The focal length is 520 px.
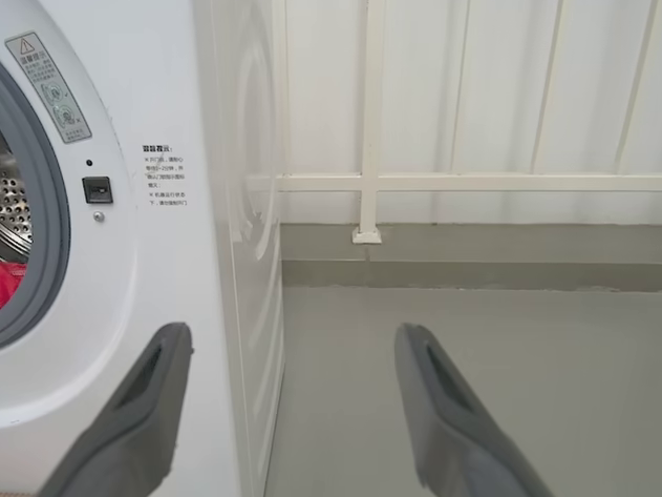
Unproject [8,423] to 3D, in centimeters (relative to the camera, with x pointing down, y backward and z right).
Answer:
(17.2, -46.6, -31.9)

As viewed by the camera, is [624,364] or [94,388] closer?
[94,388]

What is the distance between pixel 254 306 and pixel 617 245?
1081mm

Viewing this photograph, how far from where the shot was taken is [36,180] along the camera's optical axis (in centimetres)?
38.9

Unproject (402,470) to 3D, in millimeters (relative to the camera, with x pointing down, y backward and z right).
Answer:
(314, -724, 100)

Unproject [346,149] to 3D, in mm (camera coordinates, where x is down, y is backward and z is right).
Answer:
(-247, -1336, 34)

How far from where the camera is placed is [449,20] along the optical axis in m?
1.25

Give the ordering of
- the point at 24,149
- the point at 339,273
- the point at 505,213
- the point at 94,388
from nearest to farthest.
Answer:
the point at 24,149, the point at 94,388, the point at 339,273, the point at 505,213

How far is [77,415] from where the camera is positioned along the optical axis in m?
0.46

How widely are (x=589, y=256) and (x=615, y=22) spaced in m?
0.52

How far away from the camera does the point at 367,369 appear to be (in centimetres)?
94.8

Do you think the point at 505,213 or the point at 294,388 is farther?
the point at 505,213

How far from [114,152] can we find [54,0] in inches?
4.12

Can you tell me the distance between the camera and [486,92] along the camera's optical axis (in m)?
1.30

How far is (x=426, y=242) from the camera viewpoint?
1338 millimetres

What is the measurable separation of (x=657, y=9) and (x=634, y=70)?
15.5 cm

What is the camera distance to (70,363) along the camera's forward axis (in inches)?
17.88

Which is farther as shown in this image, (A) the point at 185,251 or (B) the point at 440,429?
(A) the point at 185,251

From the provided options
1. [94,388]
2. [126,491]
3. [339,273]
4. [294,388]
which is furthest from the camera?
[339,273]

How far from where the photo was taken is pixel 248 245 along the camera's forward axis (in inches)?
20.59

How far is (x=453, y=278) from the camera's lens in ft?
4.09

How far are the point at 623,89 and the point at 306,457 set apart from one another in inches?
43.98

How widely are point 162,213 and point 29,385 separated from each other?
0.24 metres
